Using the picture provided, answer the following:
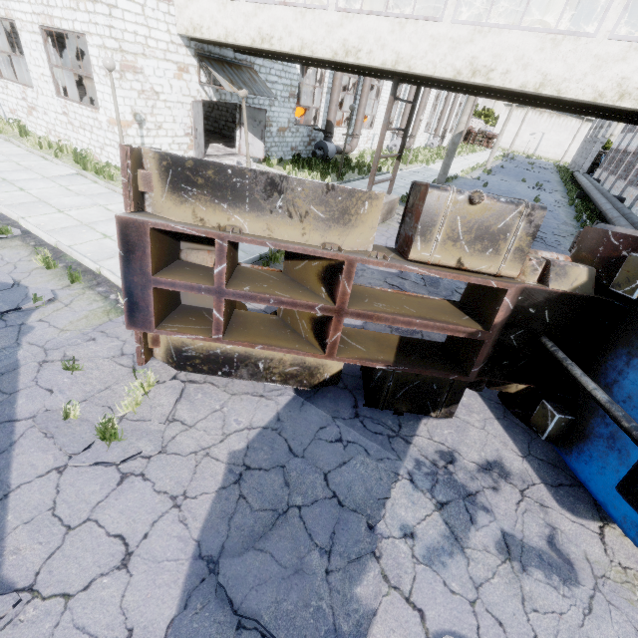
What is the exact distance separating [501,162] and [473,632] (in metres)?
52.3

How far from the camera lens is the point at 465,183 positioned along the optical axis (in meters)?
23.5

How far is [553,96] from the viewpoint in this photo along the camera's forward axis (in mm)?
7297

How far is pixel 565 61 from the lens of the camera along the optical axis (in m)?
6.80

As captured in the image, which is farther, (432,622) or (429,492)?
(429,492)

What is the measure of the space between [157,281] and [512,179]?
35655 millimetres

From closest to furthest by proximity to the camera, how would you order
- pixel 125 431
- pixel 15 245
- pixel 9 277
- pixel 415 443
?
pixel 125 431
pixel 415 443
pixel 9 277
pixel 15 245

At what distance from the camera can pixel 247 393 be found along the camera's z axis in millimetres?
4645

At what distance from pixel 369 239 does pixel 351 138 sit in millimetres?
24820

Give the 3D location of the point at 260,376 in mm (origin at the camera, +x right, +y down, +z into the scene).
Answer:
(-836, 821, 4570)

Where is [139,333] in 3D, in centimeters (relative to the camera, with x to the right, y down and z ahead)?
(-241, 19, 427)

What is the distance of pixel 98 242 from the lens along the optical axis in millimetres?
7434

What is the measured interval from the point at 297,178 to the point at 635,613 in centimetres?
567

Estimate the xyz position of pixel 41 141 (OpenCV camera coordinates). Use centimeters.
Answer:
(-1087, -697, 1249)

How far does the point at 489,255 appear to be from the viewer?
3.78 m

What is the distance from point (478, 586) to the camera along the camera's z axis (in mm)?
3188

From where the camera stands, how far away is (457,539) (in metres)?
3.51

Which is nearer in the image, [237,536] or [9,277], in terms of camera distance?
[237,536]

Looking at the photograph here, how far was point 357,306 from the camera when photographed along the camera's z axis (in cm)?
398

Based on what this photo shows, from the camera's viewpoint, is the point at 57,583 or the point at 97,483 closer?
the point at 57,583

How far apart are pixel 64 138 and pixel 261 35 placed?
960 centimetres

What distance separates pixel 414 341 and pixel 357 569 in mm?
3020

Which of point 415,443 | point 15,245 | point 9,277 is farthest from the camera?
point 15,245
